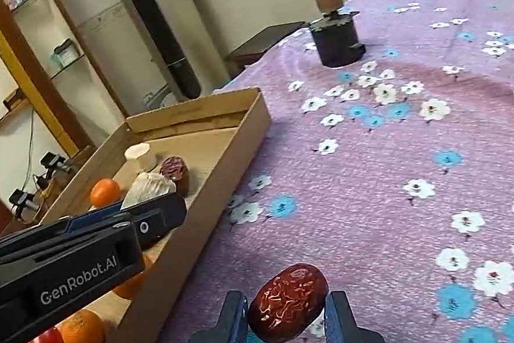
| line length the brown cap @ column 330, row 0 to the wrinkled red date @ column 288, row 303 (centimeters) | 38.4 |
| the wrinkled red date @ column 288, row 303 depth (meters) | 0.117 |
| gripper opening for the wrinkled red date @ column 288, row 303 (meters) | 0.021 |
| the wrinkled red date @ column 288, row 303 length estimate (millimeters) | 32 |
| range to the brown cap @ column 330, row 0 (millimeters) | 372 |
